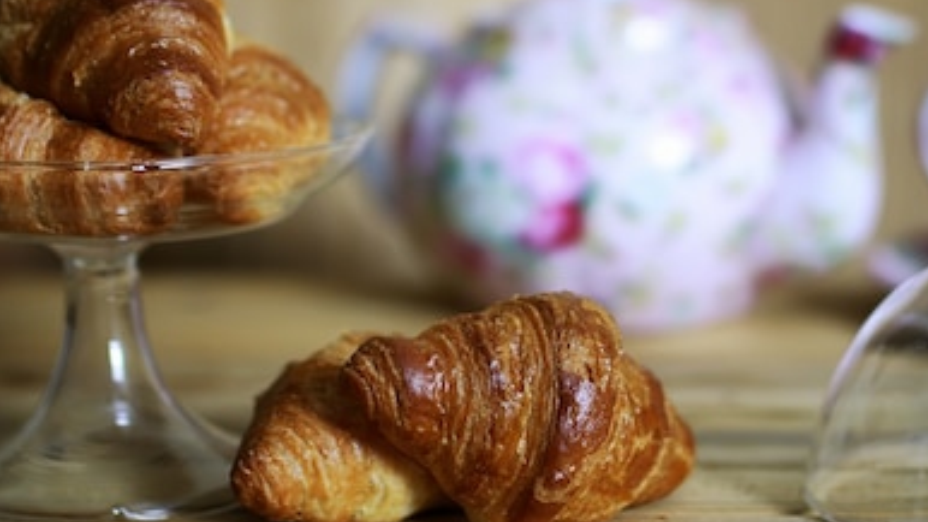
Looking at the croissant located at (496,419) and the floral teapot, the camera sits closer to the croissant.
